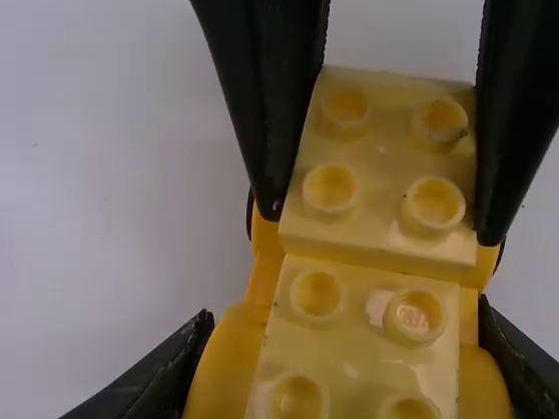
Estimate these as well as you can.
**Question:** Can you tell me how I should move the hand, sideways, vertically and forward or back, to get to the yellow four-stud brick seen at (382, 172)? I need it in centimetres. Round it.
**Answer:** 1 to the right, 5 up, 1 back

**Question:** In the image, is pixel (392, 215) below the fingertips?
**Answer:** no

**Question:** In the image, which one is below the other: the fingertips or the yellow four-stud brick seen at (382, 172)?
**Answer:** the fingertips

